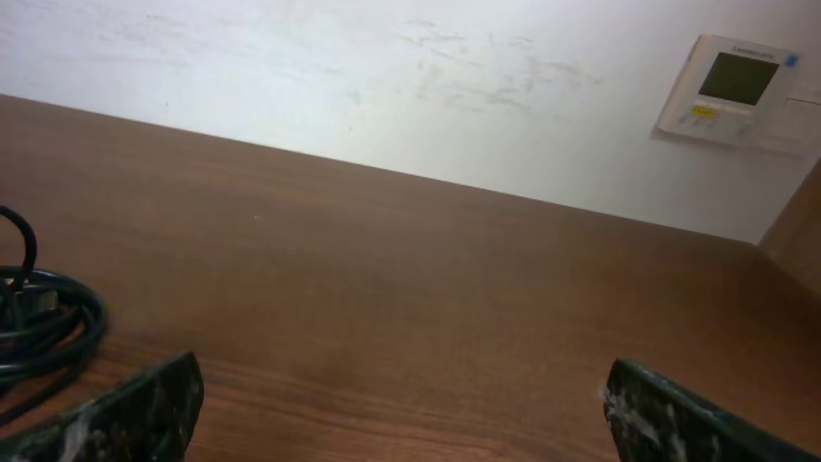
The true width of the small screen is 5.4 cm.
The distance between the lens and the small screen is 54.8 cm.
